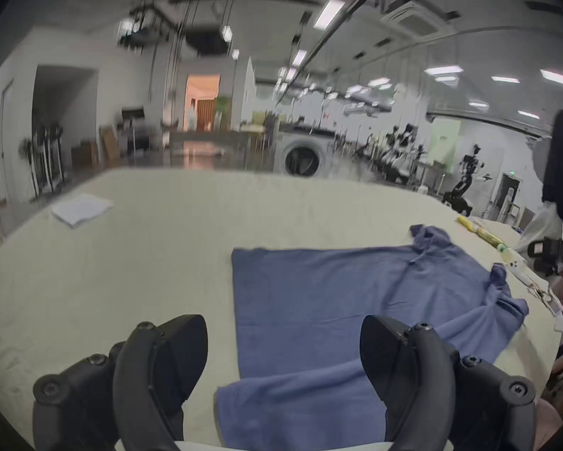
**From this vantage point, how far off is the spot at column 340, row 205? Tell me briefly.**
Around 658 mm.

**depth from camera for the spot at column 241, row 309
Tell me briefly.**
Somewhere near 254 mm.

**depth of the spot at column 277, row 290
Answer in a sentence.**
Its depth is about 297 mm.

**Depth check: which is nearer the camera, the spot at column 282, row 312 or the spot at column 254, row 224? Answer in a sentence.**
The spot at column 282, row 312 is nearer the lens.

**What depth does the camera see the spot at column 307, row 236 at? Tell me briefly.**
452 mm from the camera.

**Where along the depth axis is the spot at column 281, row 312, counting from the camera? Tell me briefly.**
About 261 mm.

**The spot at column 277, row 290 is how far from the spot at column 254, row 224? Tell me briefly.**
209 mm

